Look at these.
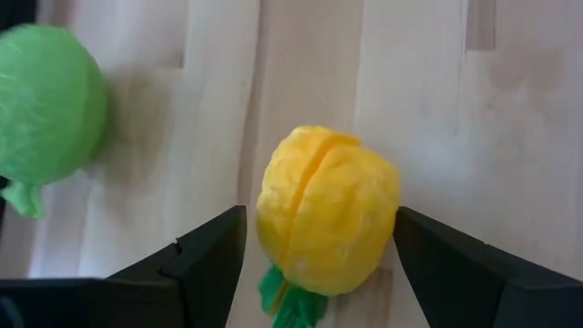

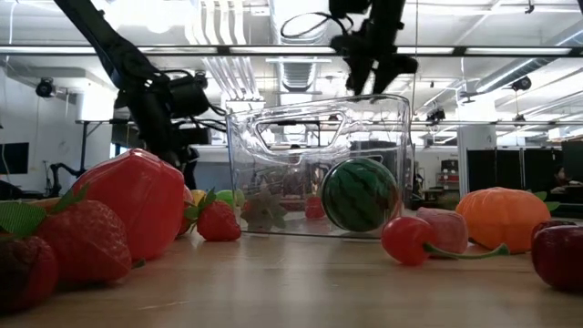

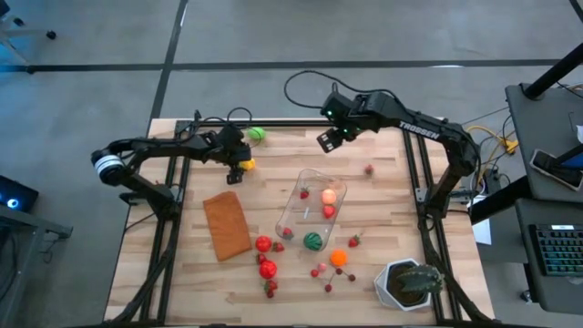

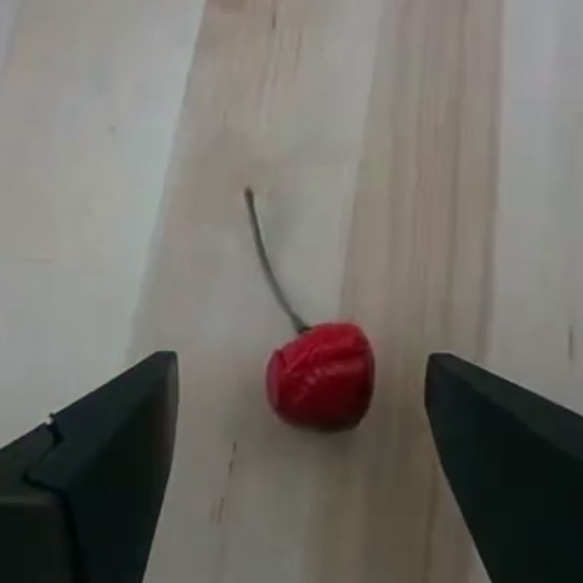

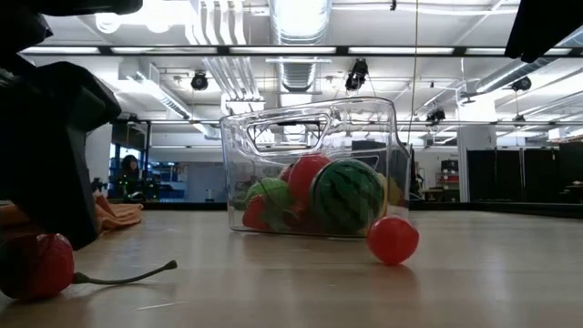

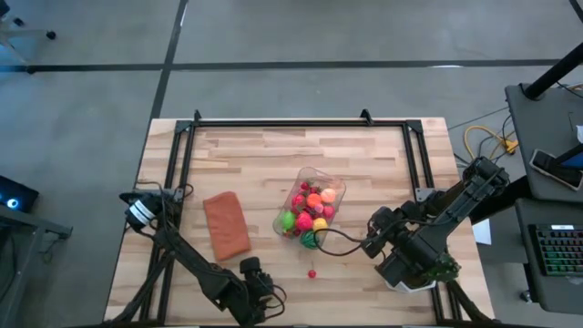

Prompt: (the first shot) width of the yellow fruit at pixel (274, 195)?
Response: To fit around the yellow fruit at pixel (274, 195), the fingers should spread 48 mm.

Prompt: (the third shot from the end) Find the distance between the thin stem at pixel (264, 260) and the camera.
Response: The thin stem at pixel (264, 260) sits 127 mm from the camera.

